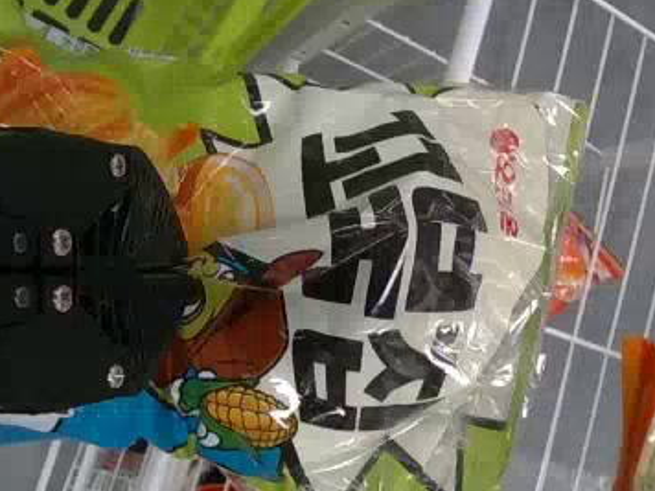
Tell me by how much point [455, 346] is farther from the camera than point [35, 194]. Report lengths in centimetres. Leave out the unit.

7.4

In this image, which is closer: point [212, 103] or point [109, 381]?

point [109, 381]

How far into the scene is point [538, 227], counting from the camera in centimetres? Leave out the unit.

22.8

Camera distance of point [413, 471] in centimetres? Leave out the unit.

21.0

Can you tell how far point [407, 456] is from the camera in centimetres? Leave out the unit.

20.9

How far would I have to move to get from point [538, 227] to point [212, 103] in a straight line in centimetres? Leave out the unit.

11.0

